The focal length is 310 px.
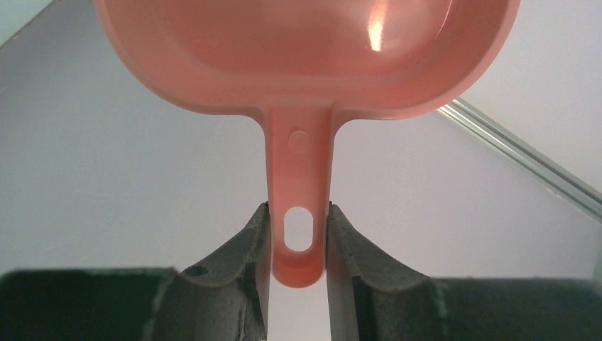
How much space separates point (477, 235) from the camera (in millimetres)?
536

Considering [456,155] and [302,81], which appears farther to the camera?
[456,155]

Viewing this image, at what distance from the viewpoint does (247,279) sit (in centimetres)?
6.6

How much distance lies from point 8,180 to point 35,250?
0.10m

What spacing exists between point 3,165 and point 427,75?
1.654ft

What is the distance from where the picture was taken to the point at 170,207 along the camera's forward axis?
1.377ft

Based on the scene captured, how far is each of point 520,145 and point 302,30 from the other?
2.031 feet

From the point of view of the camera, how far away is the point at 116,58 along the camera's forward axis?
0.44 m

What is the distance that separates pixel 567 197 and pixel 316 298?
1.798ft

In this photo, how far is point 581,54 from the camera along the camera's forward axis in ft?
1.46

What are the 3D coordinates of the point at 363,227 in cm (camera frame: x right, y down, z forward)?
(9.5, 9.0, 48.2)

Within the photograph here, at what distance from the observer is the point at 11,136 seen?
1.289 ft

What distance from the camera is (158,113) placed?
1.444 feet

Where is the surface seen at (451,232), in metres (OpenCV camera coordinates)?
(0.255, 0.107, 0.524)

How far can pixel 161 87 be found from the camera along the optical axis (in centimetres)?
11.2

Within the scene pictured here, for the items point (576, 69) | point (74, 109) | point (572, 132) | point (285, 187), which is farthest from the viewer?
point (572, 132)

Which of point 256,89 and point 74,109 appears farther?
point 74,109

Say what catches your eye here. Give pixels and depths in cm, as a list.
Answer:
- dustpan (305, 42): 13.9 cm
